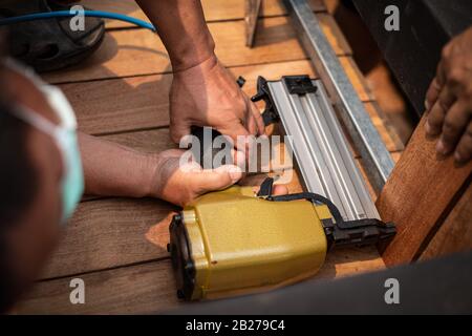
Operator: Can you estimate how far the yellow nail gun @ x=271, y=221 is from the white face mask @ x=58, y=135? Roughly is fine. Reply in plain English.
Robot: The yellow nail gun @ x=271, y=221 lies at a distance from the white face mask @ x=58, y=135 of about 0.44 m.
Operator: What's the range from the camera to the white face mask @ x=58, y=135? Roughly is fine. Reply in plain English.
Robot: The camera sees the white face mask @ x=58, y=135 at a depth of 0.78 m.
